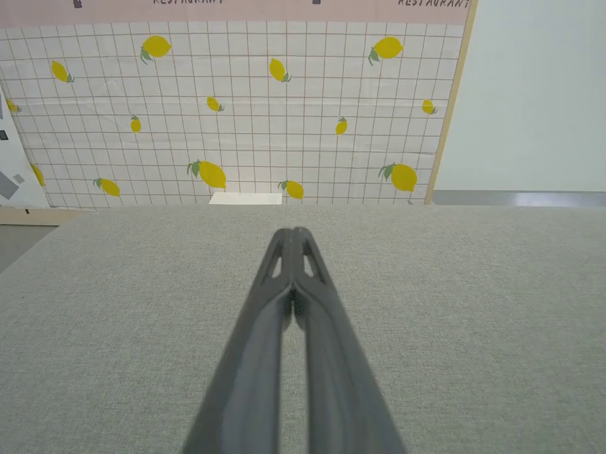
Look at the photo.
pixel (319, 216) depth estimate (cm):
42.7
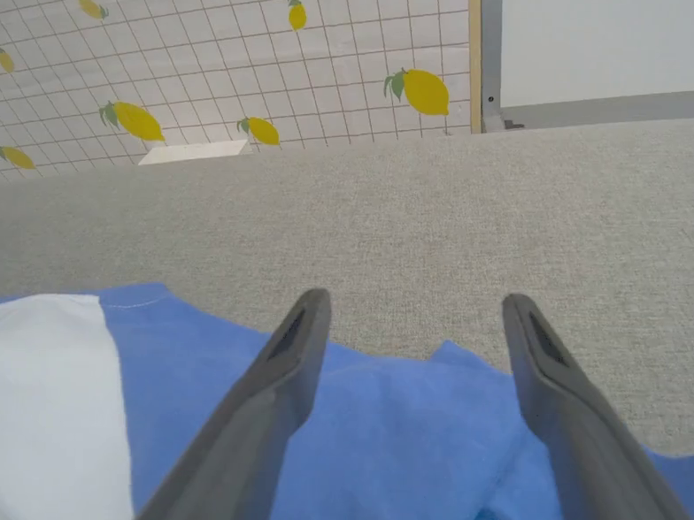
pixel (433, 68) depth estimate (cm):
77.3
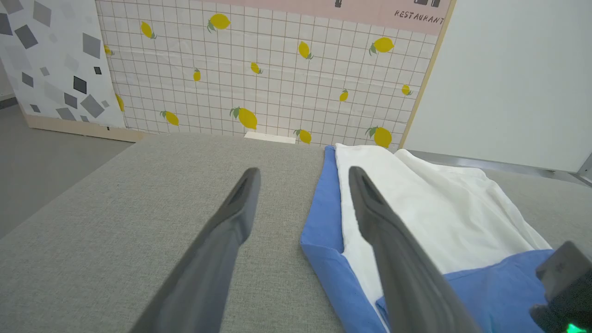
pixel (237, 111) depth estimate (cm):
97.4
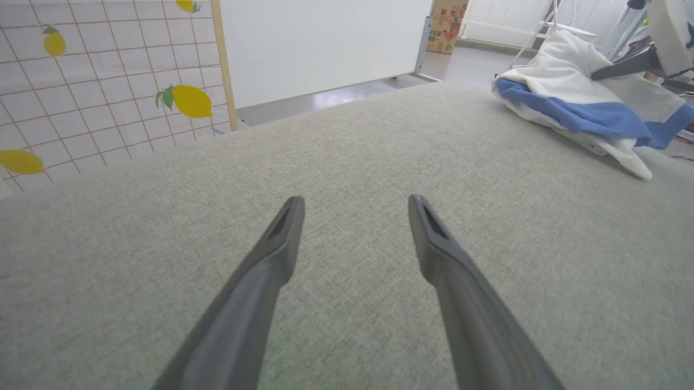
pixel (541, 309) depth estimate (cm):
12.4
